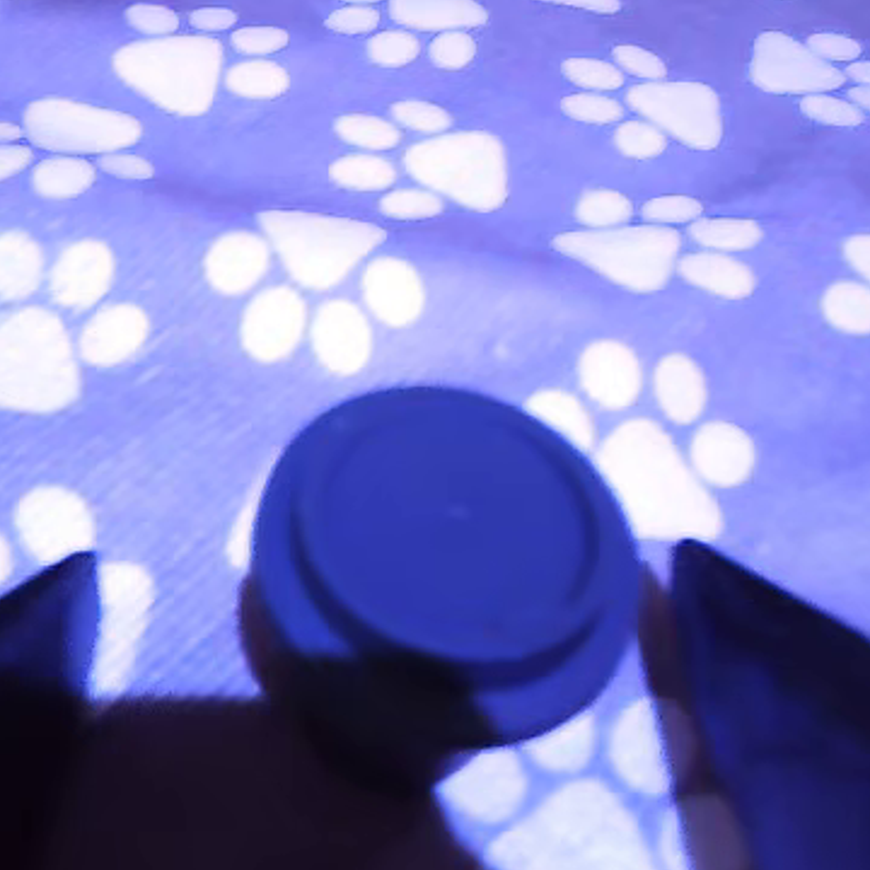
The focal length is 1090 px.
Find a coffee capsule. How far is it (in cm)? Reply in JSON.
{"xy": [441, 557], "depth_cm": 9.7}
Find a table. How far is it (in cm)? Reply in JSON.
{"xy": [281, 109], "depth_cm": 19.6}
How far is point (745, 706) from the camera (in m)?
0.106
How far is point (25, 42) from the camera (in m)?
0.200
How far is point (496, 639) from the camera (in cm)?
9.1
